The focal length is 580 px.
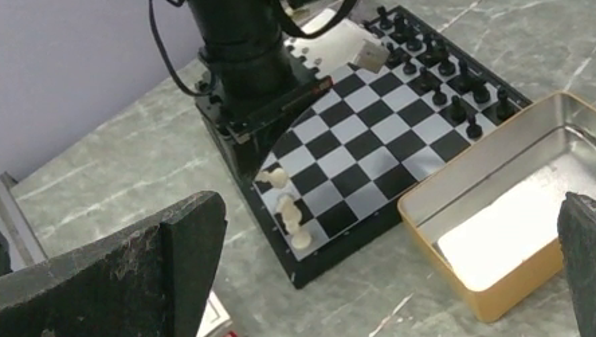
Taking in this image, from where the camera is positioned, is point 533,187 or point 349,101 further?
point 349,101

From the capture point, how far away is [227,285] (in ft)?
1.837

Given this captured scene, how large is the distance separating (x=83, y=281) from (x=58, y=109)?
0.766m

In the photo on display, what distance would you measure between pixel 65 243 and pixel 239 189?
200 millimetres

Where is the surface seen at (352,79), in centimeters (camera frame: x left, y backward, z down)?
(-6.3, -66.1, -10.1)

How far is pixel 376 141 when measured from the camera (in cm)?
58.3

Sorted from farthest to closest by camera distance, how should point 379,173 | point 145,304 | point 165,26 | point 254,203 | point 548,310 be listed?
point 165,26 > point 254,203 > point 379,173 > point 548,310 > point 145,304

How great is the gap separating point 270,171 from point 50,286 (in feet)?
1.703

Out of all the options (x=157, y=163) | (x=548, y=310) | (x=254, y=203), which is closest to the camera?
(x=548, y=310)

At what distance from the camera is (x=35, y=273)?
10.2 cm

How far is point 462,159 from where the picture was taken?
491 mm

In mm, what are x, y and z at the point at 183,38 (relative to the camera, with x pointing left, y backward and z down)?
(155, -847, -182)

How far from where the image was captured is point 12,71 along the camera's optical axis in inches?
29.93

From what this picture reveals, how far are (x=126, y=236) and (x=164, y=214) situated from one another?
0.016 metres

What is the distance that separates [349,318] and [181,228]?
378 millimetres

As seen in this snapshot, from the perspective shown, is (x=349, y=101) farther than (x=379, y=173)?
Yes

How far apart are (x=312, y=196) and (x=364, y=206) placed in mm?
58

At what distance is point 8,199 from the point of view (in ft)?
2.539

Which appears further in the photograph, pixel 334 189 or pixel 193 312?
pixel 334 189

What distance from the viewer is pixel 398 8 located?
0.724 meters

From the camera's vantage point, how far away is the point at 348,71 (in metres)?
0.674

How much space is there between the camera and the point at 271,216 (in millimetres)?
572

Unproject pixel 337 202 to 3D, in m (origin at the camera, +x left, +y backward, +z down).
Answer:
(-0.039, -0.551, 0.031)
